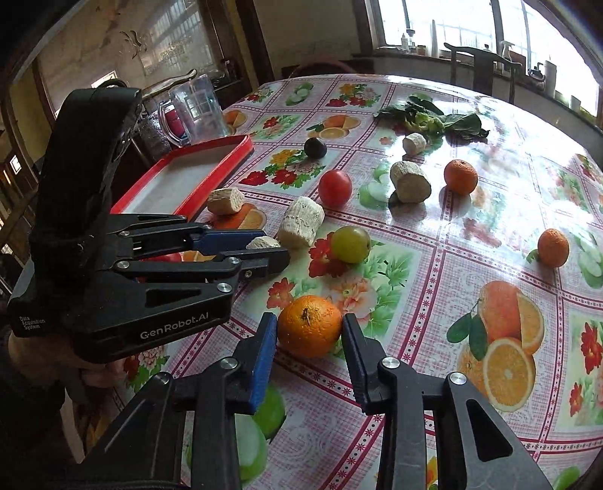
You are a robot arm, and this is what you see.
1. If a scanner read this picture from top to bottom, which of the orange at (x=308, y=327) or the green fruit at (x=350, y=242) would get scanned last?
The orange
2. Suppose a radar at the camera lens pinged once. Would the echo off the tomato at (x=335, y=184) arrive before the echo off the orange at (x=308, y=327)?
No
